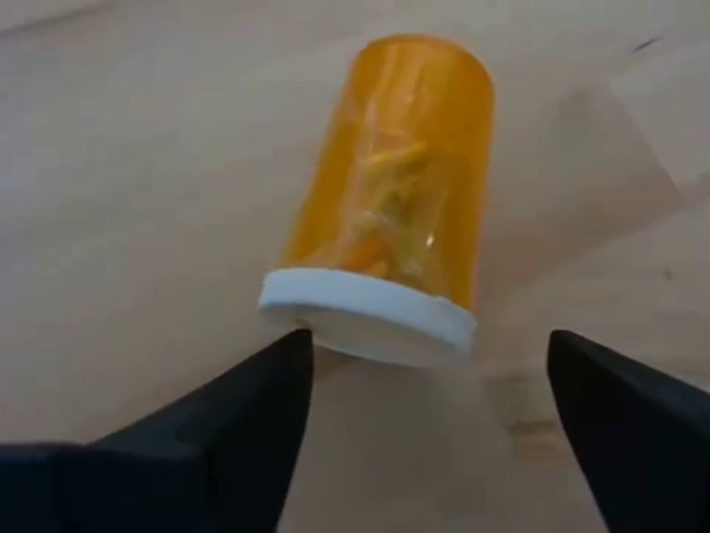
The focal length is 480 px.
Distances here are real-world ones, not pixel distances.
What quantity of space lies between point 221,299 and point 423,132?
0.233ft

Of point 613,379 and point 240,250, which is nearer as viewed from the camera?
point 613,379

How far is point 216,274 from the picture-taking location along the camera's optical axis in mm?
135

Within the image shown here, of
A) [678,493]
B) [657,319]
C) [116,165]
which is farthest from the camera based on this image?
[116,165]

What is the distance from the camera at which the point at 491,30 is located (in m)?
0.155

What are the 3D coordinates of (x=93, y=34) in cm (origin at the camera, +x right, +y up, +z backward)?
(-8.3, 7.4, -16.0)

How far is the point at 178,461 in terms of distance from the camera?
54 millimetres

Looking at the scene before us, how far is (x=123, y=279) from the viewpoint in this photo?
0.136m

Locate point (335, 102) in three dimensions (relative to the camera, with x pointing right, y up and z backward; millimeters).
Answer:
(-6, 50, -149)

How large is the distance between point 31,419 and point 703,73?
22.2cm

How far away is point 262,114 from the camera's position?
14.9 centimetres

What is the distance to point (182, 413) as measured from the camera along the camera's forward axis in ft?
0.222

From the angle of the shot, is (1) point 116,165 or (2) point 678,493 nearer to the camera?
(2) point 678,493

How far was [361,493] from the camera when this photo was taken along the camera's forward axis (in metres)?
0.117

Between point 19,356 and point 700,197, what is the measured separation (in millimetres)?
196

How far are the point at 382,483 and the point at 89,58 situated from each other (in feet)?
0.507

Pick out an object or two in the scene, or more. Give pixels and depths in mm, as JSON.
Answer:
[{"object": "small orange bottle", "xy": [391, 193], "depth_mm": 93}]

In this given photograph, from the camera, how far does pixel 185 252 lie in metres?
0.137
